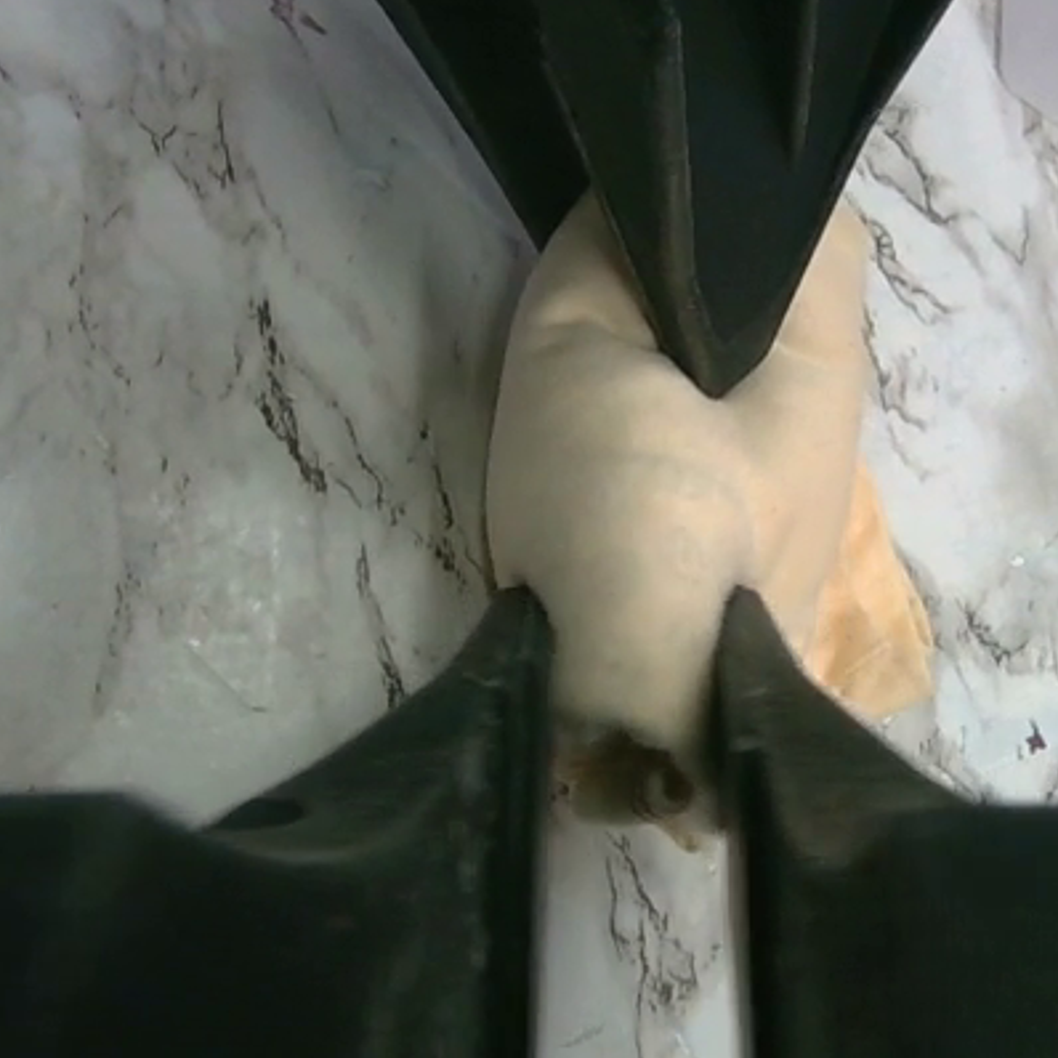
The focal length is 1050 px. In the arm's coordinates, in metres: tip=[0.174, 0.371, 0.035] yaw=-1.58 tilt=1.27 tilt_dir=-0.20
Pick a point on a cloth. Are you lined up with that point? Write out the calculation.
Cloth: pixel (649, 498)
Spot straight below the gripper: (642, 617)
Offset right in the picture ≈ -0.009 m
Offset up in the picture ≈ 0.012 m
Picture right, in the arm's axes = (cos(yaw), sin(yaw)) = (cos(-1.58), sin(-1.58)) = (-0.009, -1.000)
Picture up, in the arm's axes = (-sin(yaw), cos(yaw)) = (1.000, -0.009)
Move = offset right * picture right + offset up * picture up = -0.009 * (-0.009, -1.000) + 0.012 * (1.000, -0.009) = (0.012, 0.009) m
Goal = tip + move = (0.174, 0.371) + (0.012, 0.009) = (0.186, 0.380) m
Length of the move = sqrt(0.012^2 + 0.009^2) = 0.015 m
Lined up (within 0.02 m)? 0.015 < 0.02, so yes
